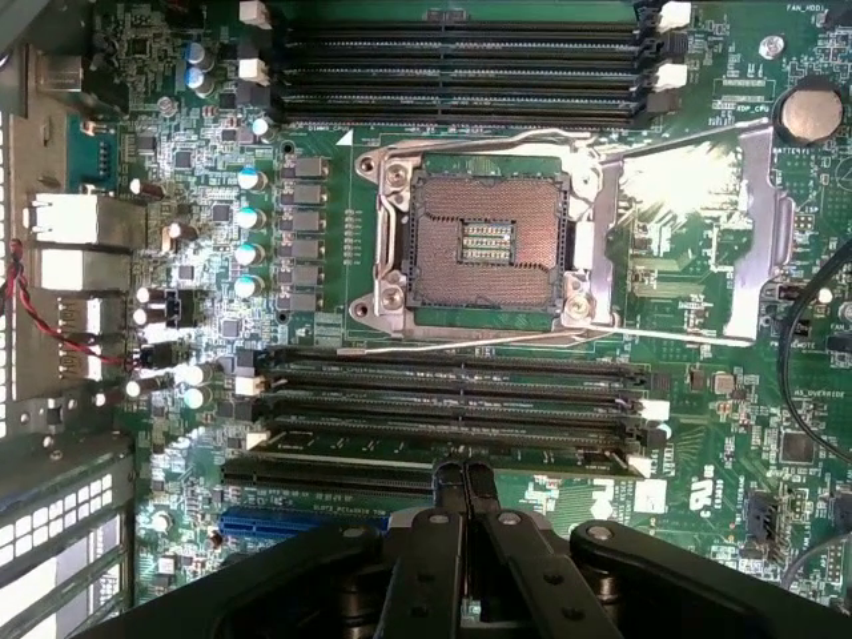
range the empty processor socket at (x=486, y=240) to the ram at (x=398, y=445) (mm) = 85
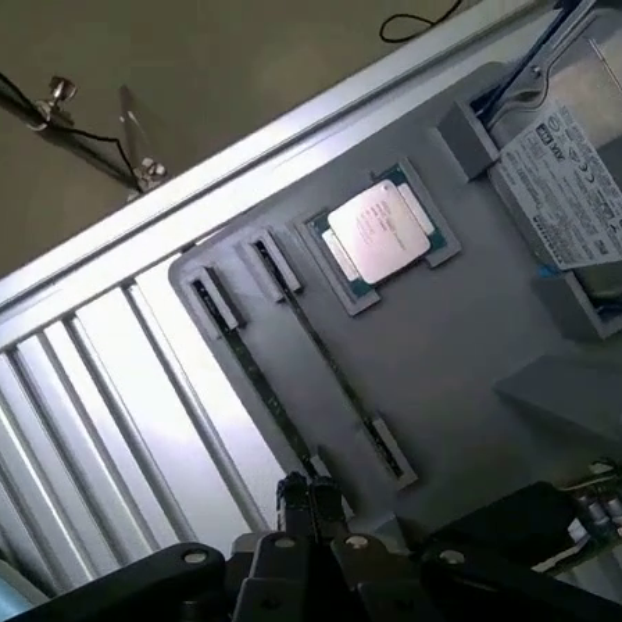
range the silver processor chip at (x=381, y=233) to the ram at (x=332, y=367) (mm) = 72
